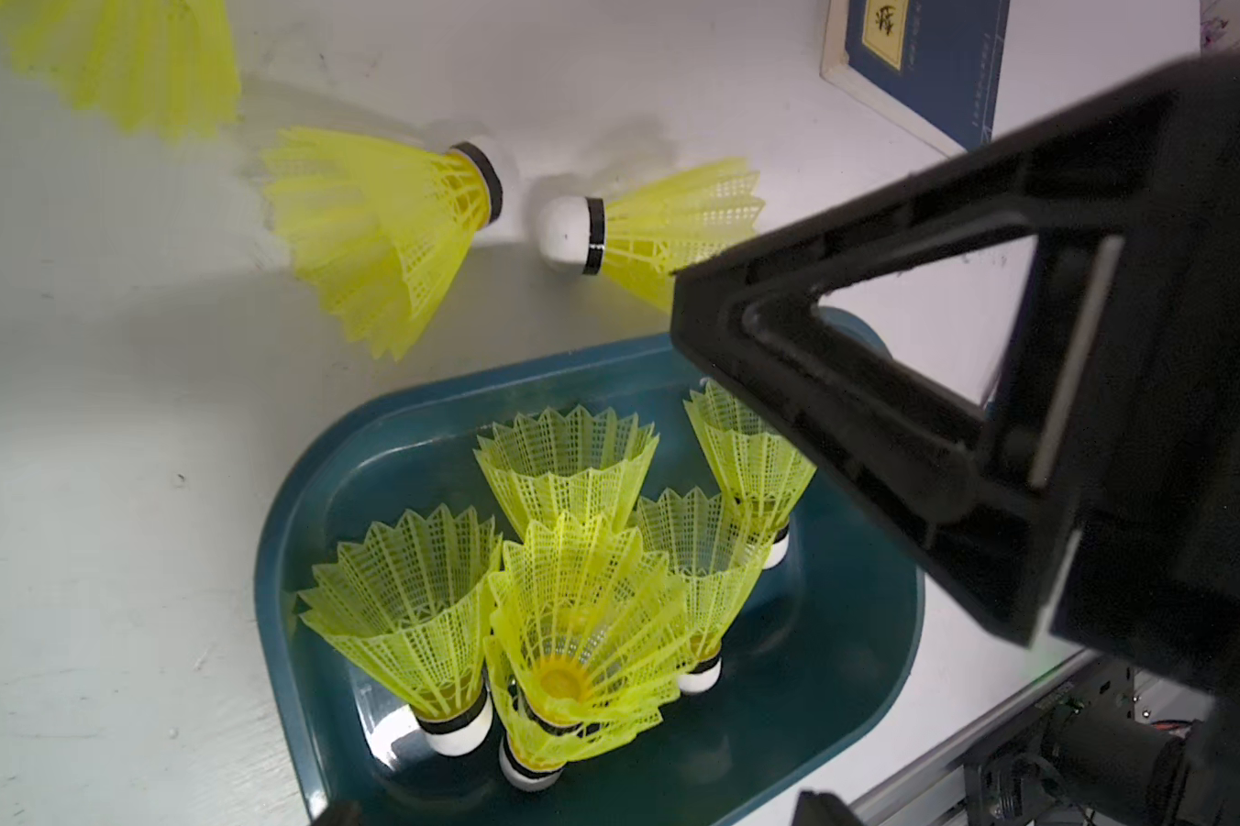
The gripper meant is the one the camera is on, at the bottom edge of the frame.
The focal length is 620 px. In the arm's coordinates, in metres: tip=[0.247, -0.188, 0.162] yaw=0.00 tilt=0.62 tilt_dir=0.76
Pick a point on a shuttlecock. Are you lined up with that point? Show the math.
Shuttlecock: pixel (425, 657)
Spot straight below the gripper: (437, 645)
Offset right in the image ≈ -0.003 m
Offset up in the image ≈ -0.004 m
Image right, in the arm's axes = (cos(yaw), sin(yaw)) = (cos(0.00), sin(0.00)) = (1.000, 0.000)
Image up, in the arm's axes = (-sin(yaw), cos(yaw)) = (0.000, 1.000)
Move = offset right × image right + offset up × image up = -0.003 × (1.000, 0.000) + (-0.004) × (0.000, 1.000) = (-0.003, -0.004) m
Goal = tip + move = (0.247, -0.188) + (-0.003, -0.004) = (0.244, -0.192) m
Length of the move = √((-0.003)² + (-0.004)²) = 0.005 m
Lined up (within 0.02 m)? 0.005 < 0.02, so yes
